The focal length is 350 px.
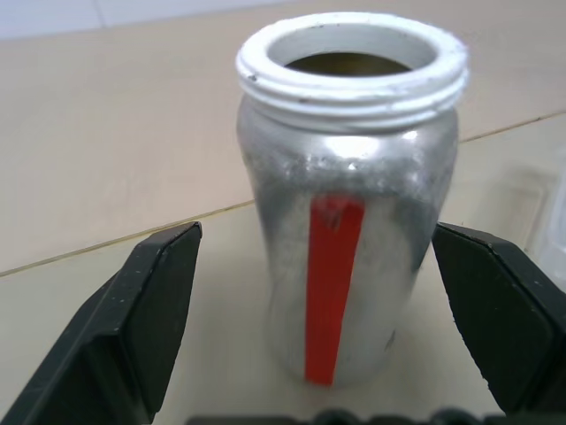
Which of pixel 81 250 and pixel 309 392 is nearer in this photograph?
pixel 309 392

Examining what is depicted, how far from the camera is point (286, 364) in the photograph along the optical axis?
0.413 feet

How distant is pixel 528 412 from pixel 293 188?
60 millimetres

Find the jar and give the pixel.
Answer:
[347, 200]

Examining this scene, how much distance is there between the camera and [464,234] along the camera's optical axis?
83 millimetres

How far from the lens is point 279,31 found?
0.241ft

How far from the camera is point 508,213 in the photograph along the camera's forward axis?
183mm

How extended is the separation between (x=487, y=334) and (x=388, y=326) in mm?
37

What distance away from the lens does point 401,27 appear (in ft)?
0.240

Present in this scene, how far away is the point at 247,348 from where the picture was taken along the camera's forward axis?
12.9 centimetres

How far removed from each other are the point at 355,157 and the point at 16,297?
0.560 feet

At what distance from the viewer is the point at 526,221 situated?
0.178 m

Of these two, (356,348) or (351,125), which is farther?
(356,348)

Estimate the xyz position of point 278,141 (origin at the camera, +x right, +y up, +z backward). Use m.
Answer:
(-0.001, 0.013, -0.065)

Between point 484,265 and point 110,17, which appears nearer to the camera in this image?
point 484,265

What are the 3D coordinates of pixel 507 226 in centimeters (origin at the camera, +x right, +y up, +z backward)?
(11.4, -0.6, -17.6)

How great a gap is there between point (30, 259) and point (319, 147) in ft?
0.578

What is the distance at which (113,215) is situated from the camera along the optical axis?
0.195 metres
